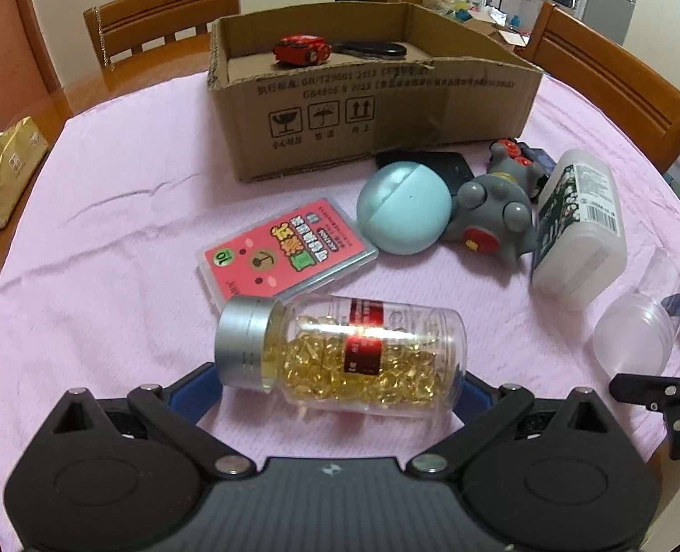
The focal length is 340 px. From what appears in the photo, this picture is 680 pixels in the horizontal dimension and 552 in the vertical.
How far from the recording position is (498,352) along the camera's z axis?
15.4cm

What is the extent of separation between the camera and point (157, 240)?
18.7 cm

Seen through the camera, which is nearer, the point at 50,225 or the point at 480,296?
the point at 480,296

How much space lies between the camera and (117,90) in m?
0.334

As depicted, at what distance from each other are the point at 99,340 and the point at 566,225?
0.839ft

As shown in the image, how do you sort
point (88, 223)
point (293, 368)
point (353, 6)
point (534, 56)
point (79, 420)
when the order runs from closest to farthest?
point (79, 420) → point (293, 368) → point (88, 223) → point (353, 6) → point (534, 56)

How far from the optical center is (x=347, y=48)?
1.042 feet

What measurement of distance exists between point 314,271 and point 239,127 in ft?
0.318

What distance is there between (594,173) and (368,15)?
0.341 meters

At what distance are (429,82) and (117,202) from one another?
0.236 metres

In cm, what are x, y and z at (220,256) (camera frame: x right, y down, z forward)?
(-6.3, -1.1, 17.0)

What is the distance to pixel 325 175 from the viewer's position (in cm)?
21.9

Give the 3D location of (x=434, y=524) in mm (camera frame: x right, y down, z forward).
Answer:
(16, 40, 42)

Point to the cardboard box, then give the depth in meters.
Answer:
[380,102], 0.192 meters

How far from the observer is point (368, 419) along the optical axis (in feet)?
0.449

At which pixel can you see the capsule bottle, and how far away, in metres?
(339, 355), 0.111 metres

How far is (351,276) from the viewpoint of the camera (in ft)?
0.582

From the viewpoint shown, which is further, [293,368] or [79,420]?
[293,368]

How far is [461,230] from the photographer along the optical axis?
179mm
